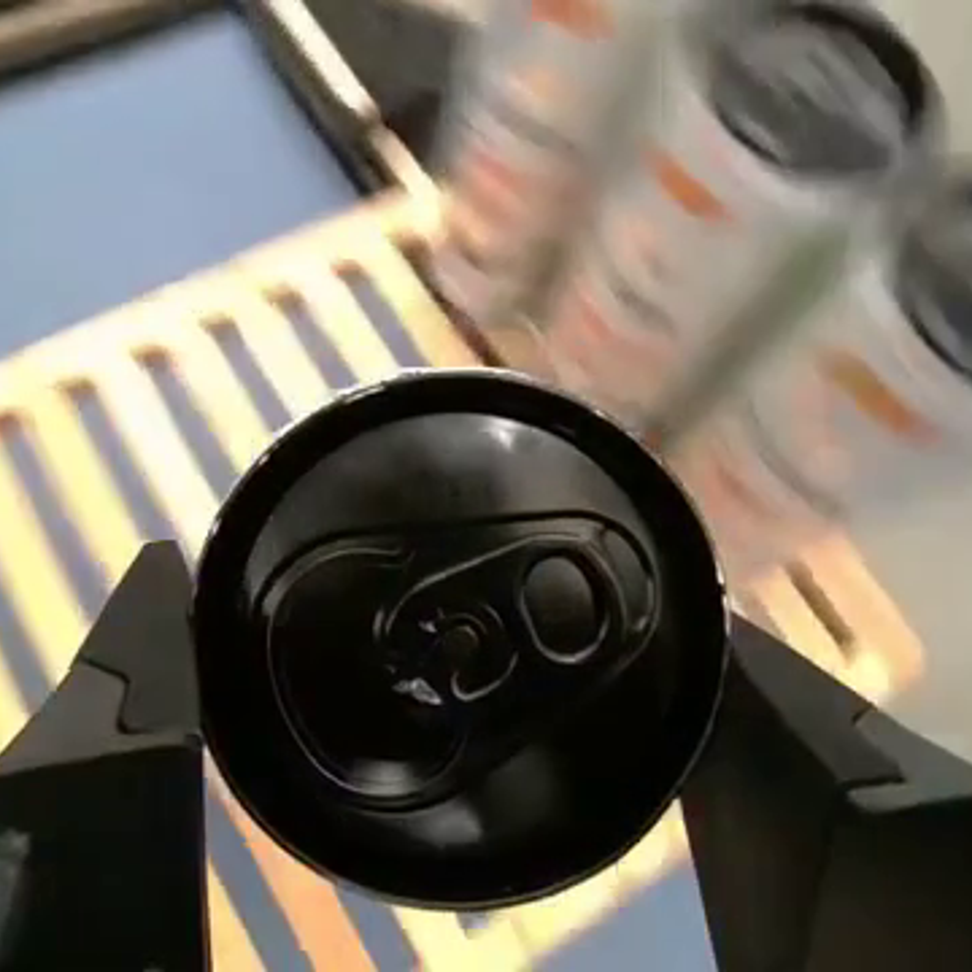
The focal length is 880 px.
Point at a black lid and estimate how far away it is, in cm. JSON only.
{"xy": [460, 598], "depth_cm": 10.2}
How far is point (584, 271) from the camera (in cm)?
24.4
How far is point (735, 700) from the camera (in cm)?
9.5
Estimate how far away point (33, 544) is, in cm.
28.0
